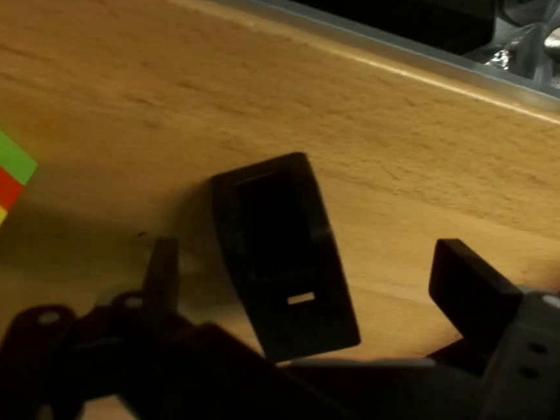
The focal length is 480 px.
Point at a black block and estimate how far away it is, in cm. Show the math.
Location: (286, 280)
Endpoints: (229, 276), (336, 245)
Apparent size = √((336 − 229)² + (276 − 245)²) = 111 px
Actual size ≈ 4.5 cm
Distance = focal length × actual size / apparent size = 480 × 4.5 / 111 = 19.5 cm
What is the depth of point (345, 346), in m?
0.214
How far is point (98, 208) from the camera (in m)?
0.223
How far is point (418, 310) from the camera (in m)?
0.264
